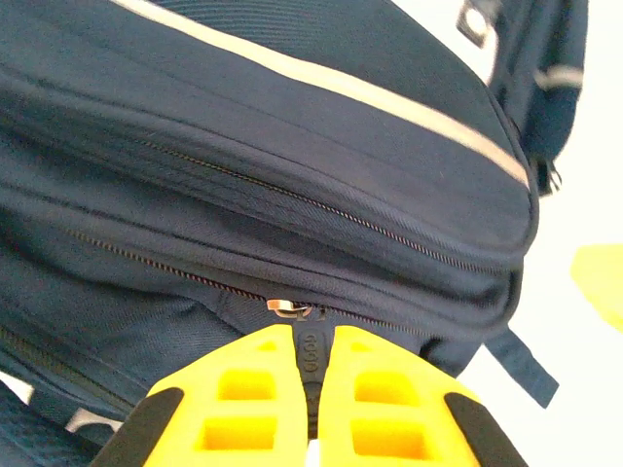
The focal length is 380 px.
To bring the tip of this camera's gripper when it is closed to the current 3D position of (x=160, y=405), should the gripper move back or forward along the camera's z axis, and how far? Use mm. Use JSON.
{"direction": "back", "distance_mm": 34}

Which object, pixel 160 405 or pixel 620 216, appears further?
pixel 620 216

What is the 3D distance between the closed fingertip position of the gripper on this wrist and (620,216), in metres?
0.38

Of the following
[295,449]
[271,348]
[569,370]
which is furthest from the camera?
[569,370]

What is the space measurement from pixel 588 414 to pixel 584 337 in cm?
6.1

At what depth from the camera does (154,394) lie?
0.06m

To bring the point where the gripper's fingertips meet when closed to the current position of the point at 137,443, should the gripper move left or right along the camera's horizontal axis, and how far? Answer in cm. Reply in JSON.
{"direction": "left", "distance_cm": 2.5}

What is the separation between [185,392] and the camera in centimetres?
6.3

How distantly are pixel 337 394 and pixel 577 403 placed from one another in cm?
33.8

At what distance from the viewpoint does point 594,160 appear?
34.0cm

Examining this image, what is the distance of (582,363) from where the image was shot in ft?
1.01

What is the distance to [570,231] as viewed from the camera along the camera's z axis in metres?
0.32

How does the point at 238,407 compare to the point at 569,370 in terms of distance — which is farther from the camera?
the point at 569,370

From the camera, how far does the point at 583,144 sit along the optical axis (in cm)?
33.8

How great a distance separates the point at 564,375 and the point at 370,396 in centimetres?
31.0

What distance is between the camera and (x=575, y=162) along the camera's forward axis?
33.2 centimetres

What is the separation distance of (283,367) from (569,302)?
328 mm

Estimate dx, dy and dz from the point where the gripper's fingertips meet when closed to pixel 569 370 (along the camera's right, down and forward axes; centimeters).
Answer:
(20.9, 7.6, 21.1)

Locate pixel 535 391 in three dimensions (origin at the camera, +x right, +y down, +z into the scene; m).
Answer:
(0.175, 0.121, 0.290)

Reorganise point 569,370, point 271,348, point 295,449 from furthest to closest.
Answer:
point 569,370 > point 271,348 > point 295,449

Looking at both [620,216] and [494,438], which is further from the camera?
[620,216]

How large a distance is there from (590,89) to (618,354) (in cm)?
23.8

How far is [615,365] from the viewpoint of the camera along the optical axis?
0.32 m

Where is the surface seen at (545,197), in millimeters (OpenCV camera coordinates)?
(198, -29, 315)

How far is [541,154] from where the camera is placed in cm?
31.4

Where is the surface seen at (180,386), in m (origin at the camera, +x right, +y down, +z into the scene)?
(-0.022, 0.026, 0.065)
